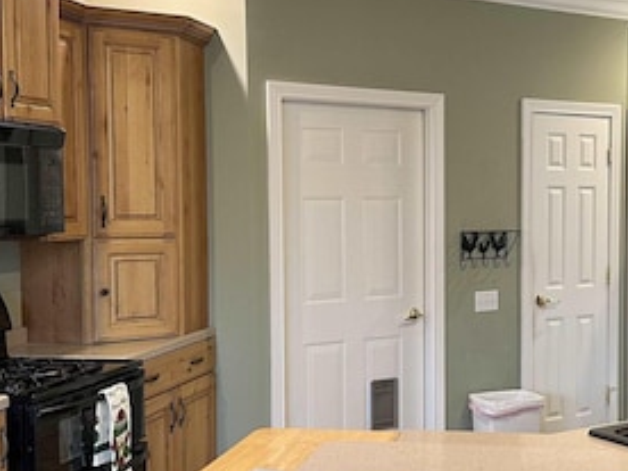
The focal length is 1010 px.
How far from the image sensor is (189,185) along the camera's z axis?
14.9ft

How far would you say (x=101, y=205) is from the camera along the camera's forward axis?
4.32m

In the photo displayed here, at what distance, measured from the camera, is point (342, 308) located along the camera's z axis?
5.00 meters

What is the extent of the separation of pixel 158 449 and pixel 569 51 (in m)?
3.17

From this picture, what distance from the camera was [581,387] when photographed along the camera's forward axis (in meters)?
5.74

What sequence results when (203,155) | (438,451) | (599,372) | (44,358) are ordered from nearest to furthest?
(438,451)
(44,358)
(203,155)
(599,372)

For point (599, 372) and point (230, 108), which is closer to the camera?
point (230, 108)

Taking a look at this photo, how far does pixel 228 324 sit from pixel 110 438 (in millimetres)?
2259

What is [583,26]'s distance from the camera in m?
5.64

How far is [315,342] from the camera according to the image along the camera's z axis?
4.93m

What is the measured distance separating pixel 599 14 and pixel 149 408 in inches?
134

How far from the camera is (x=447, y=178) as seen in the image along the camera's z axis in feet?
17.3

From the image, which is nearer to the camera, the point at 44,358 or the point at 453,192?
the point at 44,358

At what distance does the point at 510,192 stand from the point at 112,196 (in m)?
2.21

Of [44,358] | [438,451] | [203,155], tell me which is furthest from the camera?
[203,155]

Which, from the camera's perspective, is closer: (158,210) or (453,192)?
(158,210)

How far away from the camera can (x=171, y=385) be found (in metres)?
4.26

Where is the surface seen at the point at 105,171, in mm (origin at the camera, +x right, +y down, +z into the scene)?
(-854, -263, 4328)

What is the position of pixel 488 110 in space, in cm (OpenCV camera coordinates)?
(94, -67, 538)

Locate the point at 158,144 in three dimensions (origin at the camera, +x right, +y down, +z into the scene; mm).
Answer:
(-656, -387, 4426)

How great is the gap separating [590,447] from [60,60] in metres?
2.68

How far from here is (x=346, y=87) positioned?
4.96m

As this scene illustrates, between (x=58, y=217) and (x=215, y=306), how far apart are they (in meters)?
1.06
